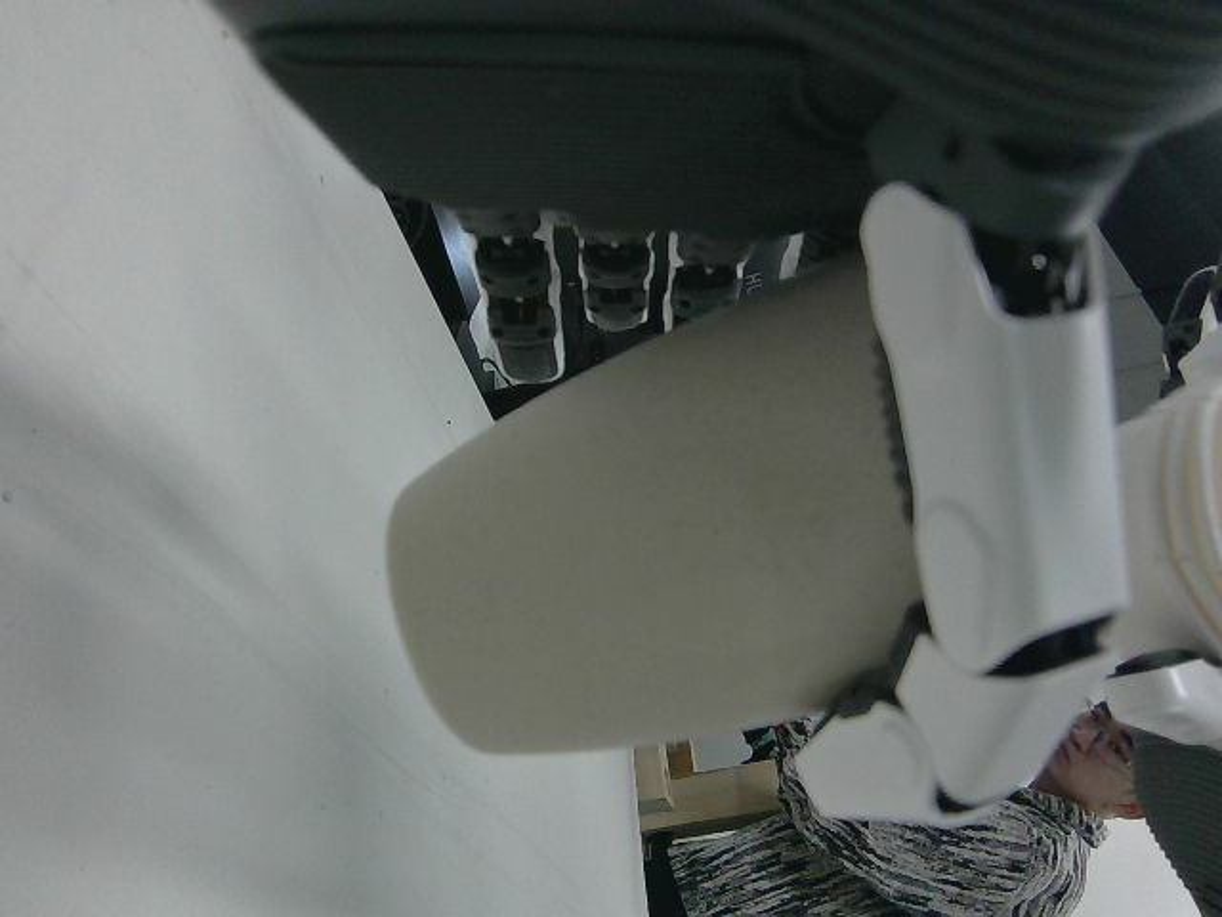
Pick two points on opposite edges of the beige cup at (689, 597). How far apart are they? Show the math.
True size ≈ 5.4 cm
Opposite edges: (597, 367), (742, 728)
Apparent size = √((742 - 597)² + (728 - 367)²) = 389 px
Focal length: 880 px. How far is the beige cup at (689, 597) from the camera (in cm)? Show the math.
Distance = focal length · true size / apparent size = 880 · 5.4 / 389 = 12.2 cm
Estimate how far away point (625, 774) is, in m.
1.237
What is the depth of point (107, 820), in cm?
26.9
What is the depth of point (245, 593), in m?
0.369
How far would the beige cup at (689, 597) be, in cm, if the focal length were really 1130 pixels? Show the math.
Distance = focal length · true size / apparent size = 1130 · 5.4 / 389 = 15.7 cm
